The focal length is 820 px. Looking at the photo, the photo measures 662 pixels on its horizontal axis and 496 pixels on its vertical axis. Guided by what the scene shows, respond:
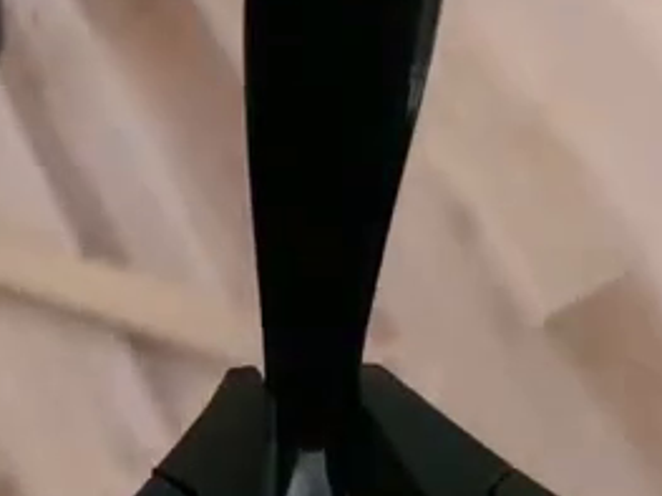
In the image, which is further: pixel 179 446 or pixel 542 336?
pixel 542 336

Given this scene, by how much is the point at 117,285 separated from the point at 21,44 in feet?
0.38

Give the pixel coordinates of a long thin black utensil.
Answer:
[336, 104]

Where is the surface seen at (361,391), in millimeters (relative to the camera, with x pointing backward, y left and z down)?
(-96, -3, 17)

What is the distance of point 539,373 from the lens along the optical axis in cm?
28.8

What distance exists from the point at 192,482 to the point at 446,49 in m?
0.28

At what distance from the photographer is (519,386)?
28.7 cm

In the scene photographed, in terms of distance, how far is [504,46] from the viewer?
32.3cm

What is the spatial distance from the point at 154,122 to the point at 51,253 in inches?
2.58

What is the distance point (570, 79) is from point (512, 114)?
2.6 centimetres

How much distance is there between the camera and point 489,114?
12.42 inches

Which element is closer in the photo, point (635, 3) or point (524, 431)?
point (524, 431)

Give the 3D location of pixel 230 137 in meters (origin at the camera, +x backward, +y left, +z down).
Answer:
(-0.316, 0.040, -0.043)

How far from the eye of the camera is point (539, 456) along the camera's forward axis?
0.918 ft

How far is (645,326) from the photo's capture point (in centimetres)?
29.2

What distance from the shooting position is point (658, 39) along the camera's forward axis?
322 mm

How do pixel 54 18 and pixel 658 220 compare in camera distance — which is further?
pixel 54 18

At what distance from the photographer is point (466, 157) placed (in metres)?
0.31
